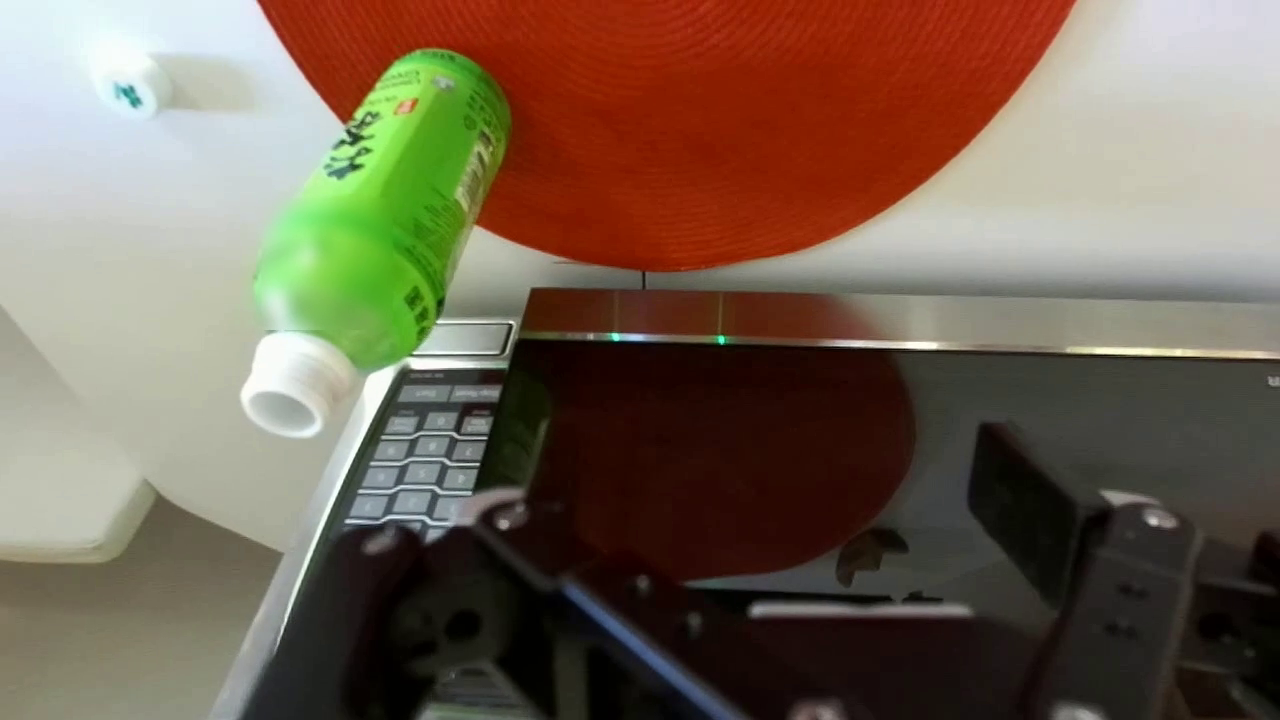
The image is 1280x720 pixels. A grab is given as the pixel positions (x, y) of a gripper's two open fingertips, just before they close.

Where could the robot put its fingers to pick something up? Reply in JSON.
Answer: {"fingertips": [[231, 300], [394, 400]]}

